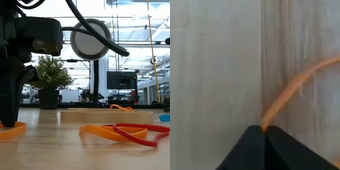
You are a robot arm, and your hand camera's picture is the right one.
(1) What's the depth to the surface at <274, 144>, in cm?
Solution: 9.0 centimetres
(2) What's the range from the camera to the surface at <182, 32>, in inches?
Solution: 3.7 inches
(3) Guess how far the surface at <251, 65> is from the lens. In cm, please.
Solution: 9.9 centimetres
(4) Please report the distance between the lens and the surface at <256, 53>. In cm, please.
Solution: 9.9 centimetres
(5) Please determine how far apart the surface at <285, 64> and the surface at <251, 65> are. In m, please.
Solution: 0.011 metres
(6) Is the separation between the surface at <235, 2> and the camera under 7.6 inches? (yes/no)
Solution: yes
